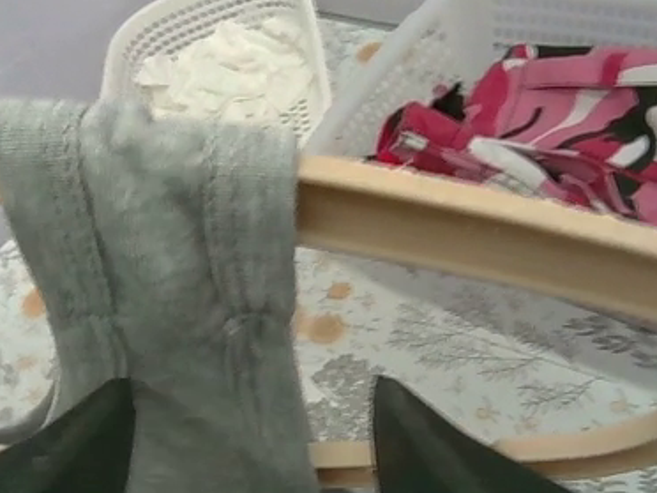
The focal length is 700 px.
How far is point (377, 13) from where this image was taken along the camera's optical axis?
0.86 meters

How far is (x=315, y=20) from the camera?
2.345 ft

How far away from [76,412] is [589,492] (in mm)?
417

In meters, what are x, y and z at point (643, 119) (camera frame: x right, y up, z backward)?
(0.238, 0.095, -0.562)

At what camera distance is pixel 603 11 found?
0.60 m

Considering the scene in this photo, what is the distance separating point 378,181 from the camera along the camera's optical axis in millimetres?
109

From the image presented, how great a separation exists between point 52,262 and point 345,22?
79.6cm

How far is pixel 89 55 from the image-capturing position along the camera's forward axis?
0.82m

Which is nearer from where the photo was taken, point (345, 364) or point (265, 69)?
point (345, 364)

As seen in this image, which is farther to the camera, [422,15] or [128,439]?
[422,15]

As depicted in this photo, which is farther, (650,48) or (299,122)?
(299,122)

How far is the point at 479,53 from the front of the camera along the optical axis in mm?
672

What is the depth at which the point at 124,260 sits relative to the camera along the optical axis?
11.6 centimetres

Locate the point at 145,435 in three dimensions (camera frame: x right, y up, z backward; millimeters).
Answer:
(-40, -41, -146)

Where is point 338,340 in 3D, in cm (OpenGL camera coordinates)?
(0.7, -7.8, -57.2)

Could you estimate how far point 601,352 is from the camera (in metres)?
0.51

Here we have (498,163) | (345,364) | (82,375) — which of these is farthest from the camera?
(345,364)

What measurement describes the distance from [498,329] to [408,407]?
43.7 cm

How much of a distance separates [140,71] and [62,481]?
799 millimetres

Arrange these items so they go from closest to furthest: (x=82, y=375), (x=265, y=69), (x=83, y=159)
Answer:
(x=83, y=159), (x=82, y=375), (x=265, y=69)

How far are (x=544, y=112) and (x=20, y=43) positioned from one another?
54.8 centimetres

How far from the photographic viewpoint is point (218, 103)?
0.78 metres

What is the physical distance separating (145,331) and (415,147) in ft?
1.17
